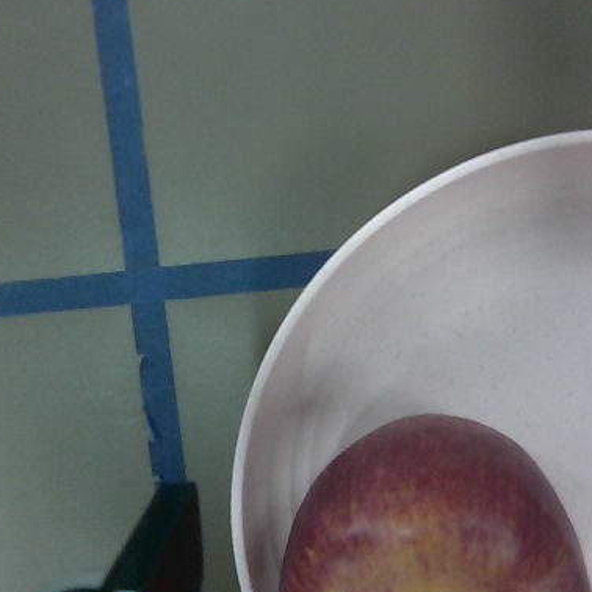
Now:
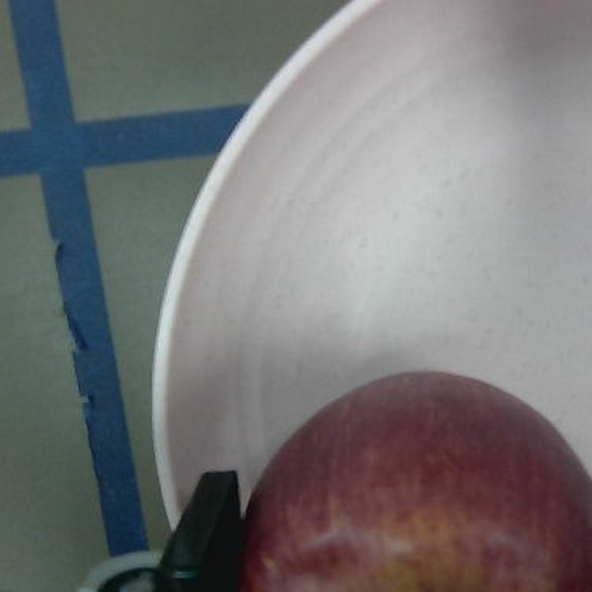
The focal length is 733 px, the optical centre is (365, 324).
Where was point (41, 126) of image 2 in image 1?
[133, 269]
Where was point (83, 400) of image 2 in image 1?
[155, 478]
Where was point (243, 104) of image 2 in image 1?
[294, 253]
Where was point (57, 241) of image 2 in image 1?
[141, 356]
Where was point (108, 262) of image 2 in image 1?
[180, 370]
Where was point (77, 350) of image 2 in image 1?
[152, 439]
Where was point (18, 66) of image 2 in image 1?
[116, 222]
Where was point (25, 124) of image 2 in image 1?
[121, 268]
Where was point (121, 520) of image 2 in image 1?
hidden
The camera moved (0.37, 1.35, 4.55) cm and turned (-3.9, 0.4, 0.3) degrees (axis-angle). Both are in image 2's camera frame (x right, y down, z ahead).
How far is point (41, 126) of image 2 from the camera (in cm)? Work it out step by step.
Same point in image 1: (133, 269)
Lens distortion: small
With the camera's turn undone = (133, 269) rotated by (3.9, -0.4, -0.3) degrees = (125, 220)
Shift in y = 220 − 126 = 94 px
Pixels from centre = 220 − 324 = -104 px
Depth = (focal length × move down − pixels from centre × move ahead) / shift = (733 × 1.35 − (-104) × 4.55) / 94 = (989.55 − (-473.2)) / 94 = 1462.75 / 94 = 15.6 cm
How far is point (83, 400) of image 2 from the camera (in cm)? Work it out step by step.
Same point in image 1: (155, 478)
Lens distortion: small
With the camera's turn undone = (155, 478) rotated by (3.9, -0.4, -0.3) degrees = (153, 428)
Shift in x = 153 − 83 = 70 px
Pixels from centre = 153 − 365 = -212 px
Depth = (focal length × move right − pixels from centre × move ahead) / shift = (733 × 0.37 − (-212) × 4.55) / 70 = (271.21 − (-964.6)) / 70 = 1235.81 / 70 = 17.7 cm
